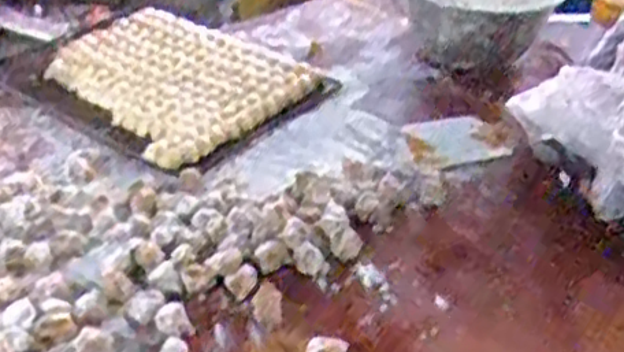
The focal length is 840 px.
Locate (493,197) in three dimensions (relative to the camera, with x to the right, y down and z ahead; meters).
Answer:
(0.226, 0.027, 1.040)

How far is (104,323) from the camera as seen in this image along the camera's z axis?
83.4cm

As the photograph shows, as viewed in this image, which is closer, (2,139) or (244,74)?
(2,139)

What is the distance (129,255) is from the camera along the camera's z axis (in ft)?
2.951

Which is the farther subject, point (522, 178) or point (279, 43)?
point (279, 43)

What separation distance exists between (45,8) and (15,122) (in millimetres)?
1188

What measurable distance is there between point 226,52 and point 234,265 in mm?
509

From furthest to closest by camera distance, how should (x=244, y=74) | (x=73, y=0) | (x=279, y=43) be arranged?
(x=73, y=0)
(x=279, y=43)
(x=244, y=74)

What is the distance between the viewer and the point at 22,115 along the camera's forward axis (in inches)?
46.04

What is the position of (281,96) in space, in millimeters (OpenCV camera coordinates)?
(-43, -111, 1176)

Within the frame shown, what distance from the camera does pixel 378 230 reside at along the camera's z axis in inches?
38.41

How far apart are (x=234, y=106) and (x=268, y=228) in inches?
11.33

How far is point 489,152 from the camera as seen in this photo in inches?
42.77

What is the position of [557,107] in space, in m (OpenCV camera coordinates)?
(0.251, -0.070, 0.850)

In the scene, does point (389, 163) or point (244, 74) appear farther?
point (244, 74)

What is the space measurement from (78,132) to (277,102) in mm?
271

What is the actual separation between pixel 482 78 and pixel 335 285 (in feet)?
1.644

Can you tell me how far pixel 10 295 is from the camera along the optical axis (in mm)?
856

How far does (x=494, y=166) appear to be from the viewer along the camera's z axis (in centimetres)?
106.2

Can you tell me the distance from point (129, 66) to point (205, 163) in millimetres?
289

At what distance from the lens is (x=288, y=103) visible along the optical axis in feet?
3.862

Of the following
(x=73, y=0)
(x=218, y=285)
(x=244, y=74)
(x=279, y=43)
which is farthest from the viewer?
(x=73, y=0)

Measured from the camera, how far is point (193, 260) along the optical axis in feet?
2.947
